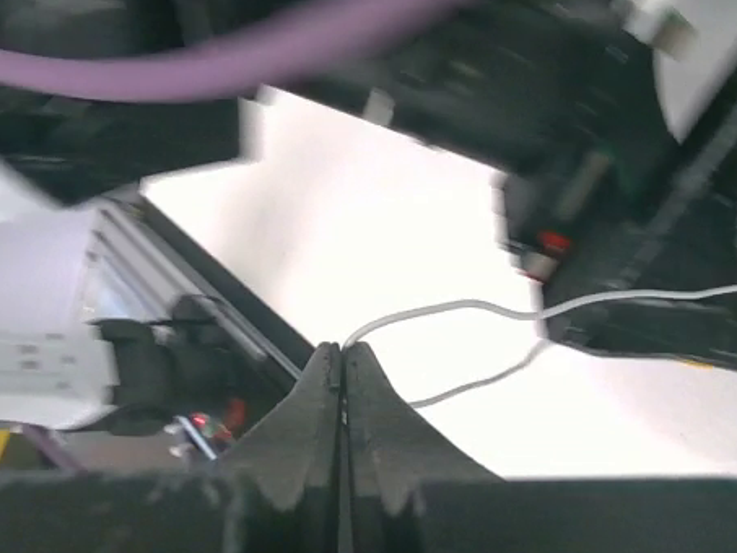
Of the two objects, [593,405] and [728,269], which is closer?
[728,269]

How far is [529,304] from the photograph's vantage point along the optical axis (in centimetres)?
38.7

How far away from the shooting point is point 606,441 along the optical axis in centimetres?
35.3

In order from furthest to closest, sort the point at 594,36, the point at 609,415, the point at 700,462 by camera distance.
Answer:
the point at 609,415, the point at 700,462, the point at 594,36

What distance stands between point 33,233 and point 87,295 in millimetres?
105

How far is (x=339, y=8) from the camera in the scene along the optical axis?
0.586ft

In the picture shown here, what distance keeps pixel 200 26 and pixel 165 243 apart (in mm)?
521

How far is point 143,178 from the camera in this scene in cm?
20.0

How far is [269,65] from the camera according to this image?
0.584 feet

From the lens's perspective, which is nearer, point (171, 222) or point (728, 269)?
point (728, 269)

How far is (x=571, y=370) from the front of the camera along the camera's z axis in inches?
14.49

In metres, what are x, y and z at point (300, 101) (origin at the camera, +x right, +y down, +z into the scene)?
(-0.058, -0.147, 0.532)

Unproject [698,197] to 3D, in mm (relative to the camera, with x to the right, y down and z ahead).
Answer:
(93, -22, 181)

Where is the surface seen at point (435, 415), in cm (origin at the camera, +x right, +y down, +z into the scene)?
(4.5, 9.4, 42.8)

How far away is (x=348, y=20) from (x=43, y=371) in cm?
33.2

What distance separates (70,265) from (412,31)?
69.1cm

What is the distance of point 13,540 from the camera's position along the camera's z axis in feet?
0.10

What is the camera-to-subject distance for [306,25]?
17.8 cm

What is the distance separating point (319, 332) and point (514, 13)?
1.129 ft

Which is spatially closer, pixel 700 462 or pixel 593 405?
pixel 700 462

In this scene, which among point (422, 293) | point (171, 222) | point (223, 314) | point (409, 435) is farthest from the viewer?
point (171, 222)

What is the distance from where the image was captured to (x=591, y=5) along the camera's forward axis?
198mm

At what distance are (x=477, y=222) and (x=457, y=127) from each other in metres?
0.21
